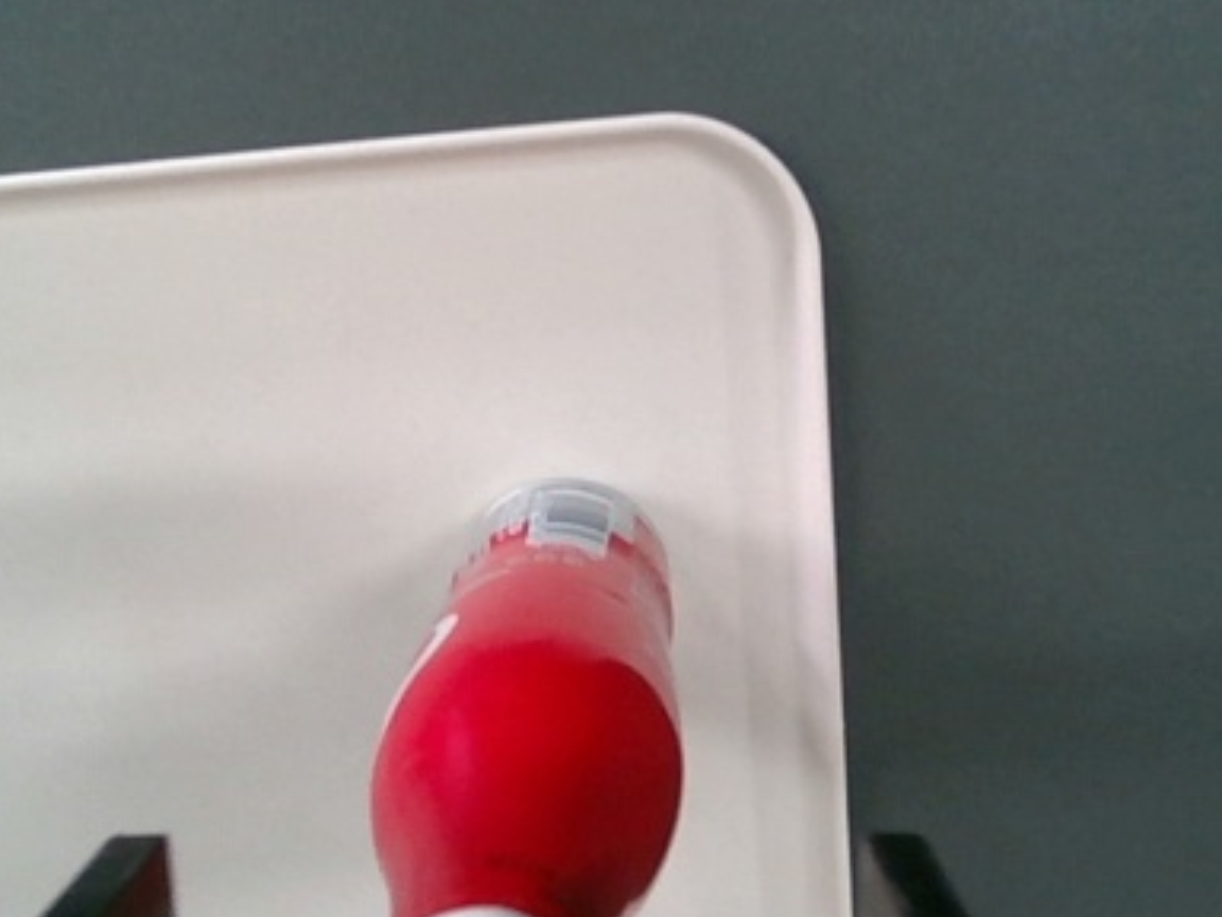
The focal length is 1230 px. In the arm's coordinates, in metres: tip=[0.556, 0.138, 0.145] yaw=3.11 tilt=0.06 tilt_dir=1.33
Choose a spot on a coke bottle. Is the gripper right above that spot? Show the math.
Coke bottle: pixel (529, 775)
Spot straight below the gripper: (504, 861)
Offset right in the image ≈ 0.003 m
Offset up in the image ≈ 0.006 m
Image right, in the arm's axes = (cos(yaw), sin(yaw)) = (cos(3.11), sin(3.11)) = (-1.000, 0.032)
Image up, in the arm's axes = (-sin(yaw), cos(yaw)) = (-0.032, -1.000)
Move = offset right × image right + offset up × image up = 0.003 × (-1.000, 0.032) + 0.006 × (-0.032, -1.000) = (-0.003, -0.006) m
Target = tip + move = (0.556, 0.138) + (-0.003, -0.006) = (0.553, 0.132) m
Distance to move = √((-0.003)² + (-0.006)²) = 0.007 m
Lined up (within 0.02 m)? 0.007 < 0.02, so yes
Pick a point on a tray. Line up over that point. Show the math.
Tray: pixel (30, 476)
Spot straight below the gripper: (504, 861)
Offset right in the image ≈ -0.131 m
Offset up in the image ≈ 0.019 m
Image right, in the arm's axes = (cos(yaw), sin(yaw)) = (cos(3.11), sin(3.11)) = (-1.000, 0.032)
Image up, in the arm's axes = (-sin(yaw), cos(yaw)) = (-0.032, -1.000)
Move = offset right × image right + offset up × image up = -0.131 × (-1.000, 0.032) + 0.019 × (-0.032, -1.000) = (0.130, -0.023) m
Target = tip + move = (0.556, 0.138) + (0.130, -0.023) = (0.686, 0.115) m
Distance to move = √(0.130² + (-0.023)²) = 0.132 m
Lined up before the move (within 0.02 m)? 0.132 ≥ 0.02, so no
